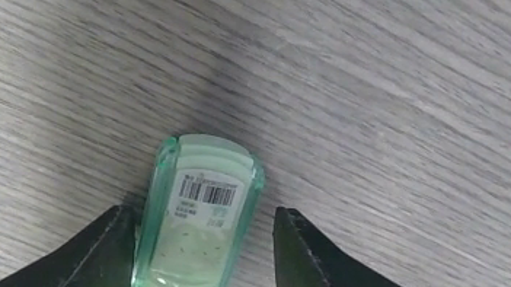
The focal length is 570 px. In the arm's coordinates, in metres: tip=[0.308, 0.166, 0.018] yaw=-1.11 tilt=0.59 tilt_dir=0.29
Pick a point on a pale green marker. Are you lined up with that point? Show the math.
Pale green marker: pixel (206, 184)
Going straight down, the gripper lands at: (199, 219)
Error right in the picture ~ 0.000 m
Error up in the picture ~ 0.013 m
Picture right, in the arm's axes = (cos(yaw), sin(yaw)) = (cos(-1.11), sin(-1.11)) = (0.445, -0.896)
Picture up, in the arm's axes = (-sin(yaw), cos(yaw)) = (0.896, 0.445)
Move = error right * picture right + error up * picture up = 0.000 * (0.445, -0.896) + 0.013 * (0.896, 0.445) = (0.012, 0.006) m
New position = tip + move = (0.308, 0.166) + (0.012, 0.006) = (0.320, 0.172) m
Length of the move = sqrt(0.012**2 + 0.006**2) = 0.013 m
Lined up (within 0.02 m)? 0.013 < 0.02, so yes
